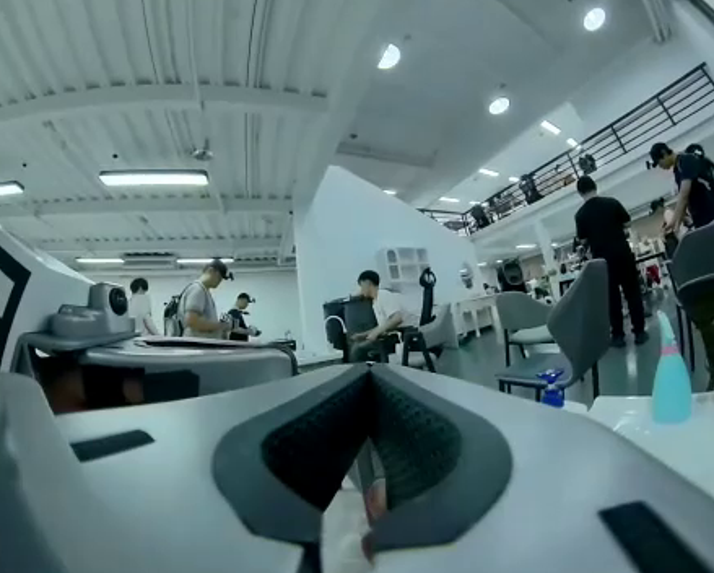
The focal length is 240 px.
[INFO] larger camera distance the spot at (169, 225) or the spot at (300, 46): the spot at (169, 225)
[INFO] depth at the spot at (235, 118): 1.78 m
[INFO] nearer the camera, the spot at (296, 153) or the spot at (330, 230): the spot at (296, 153)
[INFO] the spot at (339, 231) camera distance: 3.59 m
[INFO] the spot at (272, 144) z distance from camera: 2.21 m
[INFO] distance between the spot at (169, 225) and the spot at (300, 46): 3.74 m
